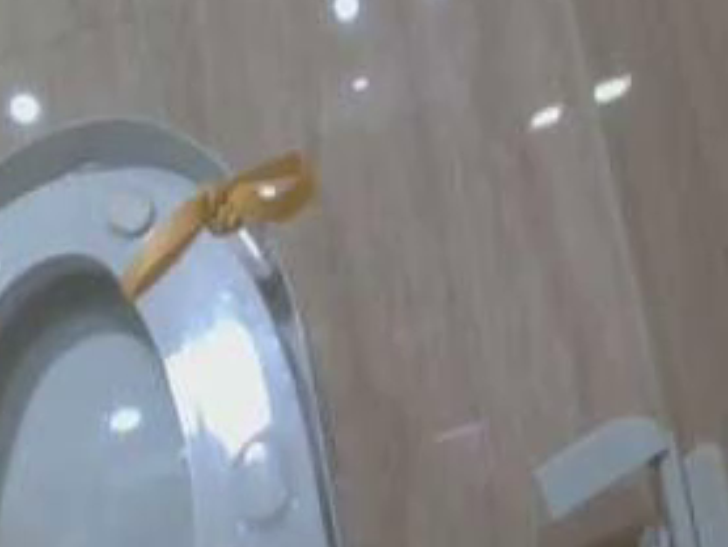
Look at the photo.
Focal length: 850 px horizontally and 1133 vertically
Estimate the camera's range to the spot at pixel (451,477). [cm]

83.9 cm

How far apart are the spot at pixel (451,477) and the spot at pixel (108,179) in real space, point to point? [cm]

38.8 cm

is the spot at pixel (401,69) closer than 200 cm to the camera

Yes

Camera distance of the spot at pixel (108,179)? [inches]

26.4 in

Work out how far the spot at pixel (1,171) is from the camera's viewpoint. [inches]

28.0 in

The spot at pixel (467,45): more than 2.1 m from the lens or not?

No

